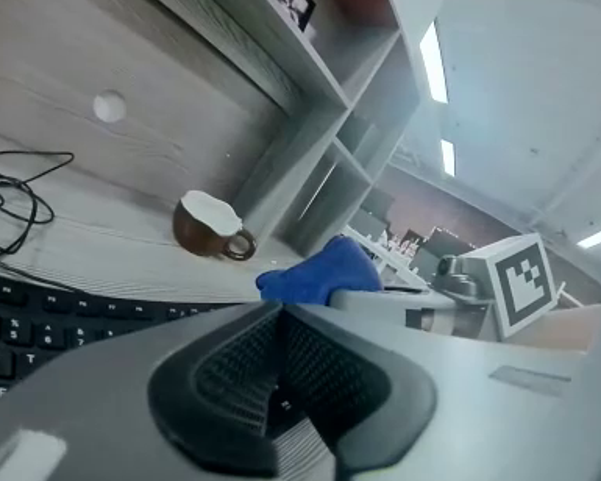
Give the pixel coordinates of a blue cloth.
(320, 272)
